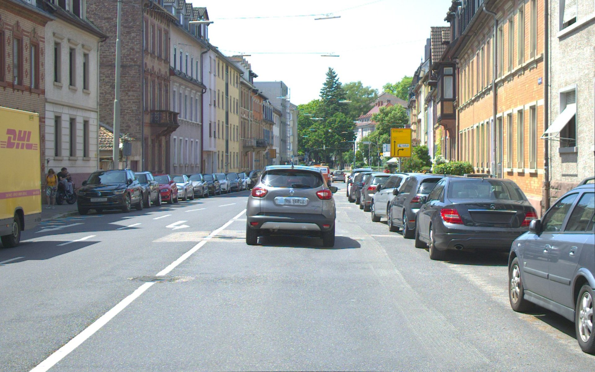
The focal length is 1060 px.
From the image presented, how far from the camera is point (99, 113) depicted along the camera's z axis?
171ft

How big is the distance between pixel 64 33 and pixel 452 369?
40.4 meters

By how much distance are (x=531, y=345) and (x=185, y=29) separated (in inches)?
2662

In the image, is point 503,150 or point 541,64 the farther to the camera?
point 503,150

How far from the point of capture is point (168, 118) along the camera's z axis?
6657 centimetres

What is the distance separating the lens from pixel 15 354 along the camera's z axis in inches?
342

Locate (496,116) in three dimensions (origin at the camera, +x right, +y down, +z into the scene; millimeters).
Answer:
(8199, -2674, 43334)

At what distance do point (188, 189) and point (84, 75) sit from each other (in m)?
8.69

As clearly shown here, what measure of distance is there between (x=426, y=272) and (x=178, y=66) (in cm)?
5873

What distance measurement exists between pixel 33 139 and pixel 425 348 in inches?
543

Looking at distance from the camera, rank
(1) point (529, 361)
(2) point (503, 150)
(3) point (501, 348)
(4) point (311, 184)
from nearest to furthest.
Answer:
(1) point (529, 361) → (3) point (501, 348) → (4) point (311, 184) → (2) point (503, 150)

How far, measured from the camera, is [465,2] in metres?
60.8

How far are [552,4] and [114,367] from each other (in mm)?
24440

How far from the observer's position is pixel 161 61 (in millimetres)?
66818

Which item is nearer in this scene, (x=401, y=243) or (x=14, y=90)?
(x=401, y=243)

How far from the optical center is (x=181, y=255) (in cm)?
1773

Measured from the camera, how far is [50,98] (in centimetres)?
4426

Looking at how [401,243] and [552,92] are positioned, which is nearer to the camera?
[401,243]

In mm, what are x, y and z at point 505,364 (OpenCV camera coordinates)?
(1669, 1438, 8427)

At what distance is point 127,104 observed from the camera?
185 feet

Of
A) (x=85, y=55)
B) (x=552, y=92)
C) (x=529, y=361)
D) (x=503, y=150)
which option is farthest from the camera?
(x=85, y=55)

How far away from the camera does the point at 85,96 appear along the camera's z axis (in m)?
49.6

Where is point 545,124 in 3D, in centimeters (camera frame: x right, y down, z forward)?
(752, -172, 3199)
